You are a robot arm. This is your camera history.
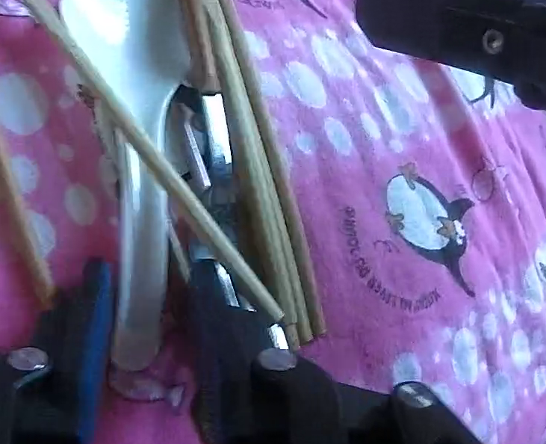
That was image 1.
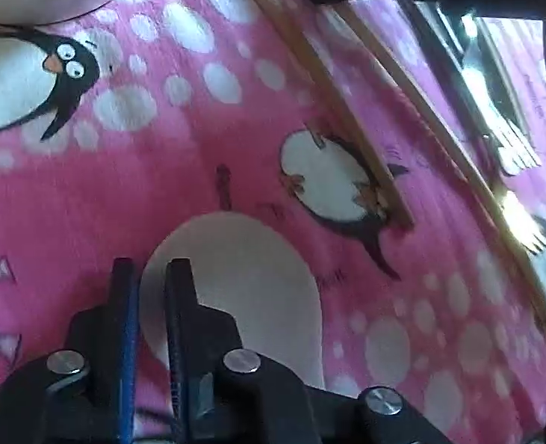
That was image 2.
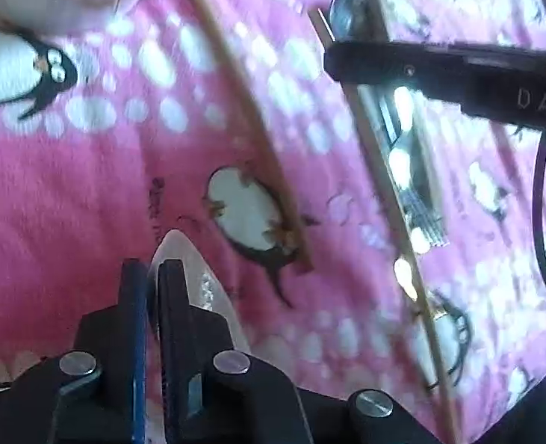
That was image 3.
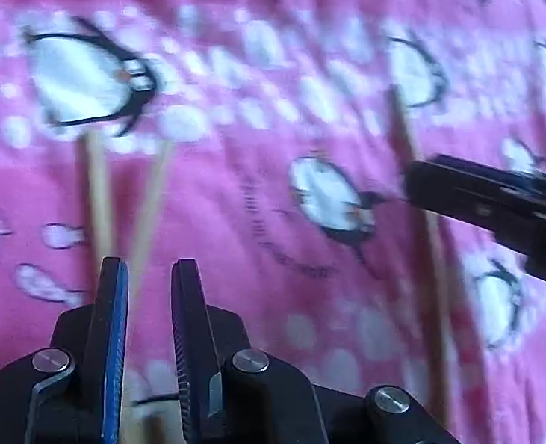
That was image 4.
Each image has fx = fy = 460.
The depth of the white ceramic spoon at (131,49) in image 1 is 15 centimeters.
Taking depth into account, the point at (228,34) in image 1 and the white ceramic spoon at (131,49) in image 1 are 4 centimeters apart.
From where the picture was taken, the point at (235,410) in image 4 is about 8 centimeters away.
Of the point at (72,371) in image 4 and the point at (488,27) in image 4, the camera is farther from the point at (488,27) in image 4.
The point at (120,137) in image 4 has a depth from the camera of 17 centimeters.
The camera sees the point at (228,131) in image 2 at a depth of 15 centimeters.
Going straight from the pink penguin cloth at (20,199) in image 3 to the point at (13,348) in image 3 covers 5 centimeters.
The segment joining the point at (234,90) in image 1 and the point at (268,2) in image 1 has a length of 6 centimeters.
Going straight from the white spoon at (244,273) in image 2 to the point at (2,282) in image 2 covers 7 centimeters.
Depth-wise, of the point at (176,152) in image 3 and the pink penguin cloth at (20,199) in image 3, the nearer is the pink penguin cloth at (20,199) in image 3.
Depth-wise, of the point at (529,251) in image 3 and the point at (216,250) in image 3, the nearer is the point at (216,250) in image 3.
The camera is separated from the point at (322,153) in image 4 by 21 centimeters.
